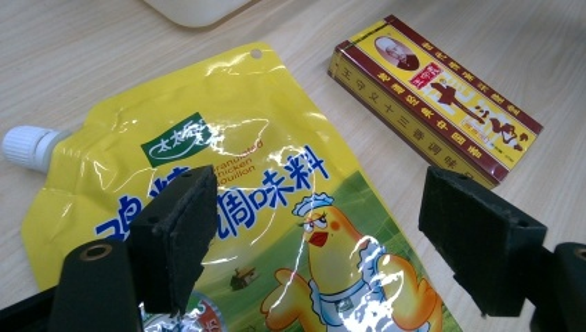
Next: overall length of the red-and-yellow box at [434, 100].
~11.9 cm
Please determine how far apart the red-and-yellow box at [434, 100] and the yellow pouch at [242, 208] are.
~12.6 cm
From where the camera stands, is the white screw cap at [26, 147] or the red-and-yellow box at [434, 100] closer?
the white screw cap
how far away is the yellow pouch at [242, 208] from the camera in this shot
~13.4 cm
